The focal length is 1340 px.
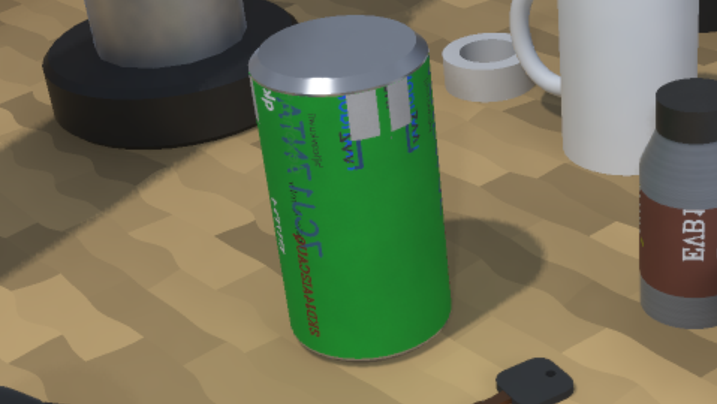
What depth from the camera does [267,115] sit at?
48.3 centimetres

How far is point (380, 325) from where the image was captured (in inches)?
20.16

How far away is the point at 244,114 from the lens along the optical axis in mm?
710

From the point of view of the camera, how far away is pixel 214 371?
53.2 centimetres

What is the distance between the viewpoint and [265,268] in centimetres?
59.5

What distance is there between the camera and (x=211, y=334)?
55.5cm

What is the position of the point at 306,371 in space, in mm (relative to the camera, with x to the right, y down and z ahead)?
(-20, 66, 525)

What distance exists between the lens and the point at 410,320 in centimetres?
51.6

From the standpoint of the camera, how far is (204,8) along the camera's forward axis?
70.8 cm

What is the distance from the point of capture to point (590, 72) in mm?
614

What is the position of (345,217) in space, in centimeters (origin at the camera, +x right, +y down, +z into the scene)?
(-0.5, 0.6, 48.8)
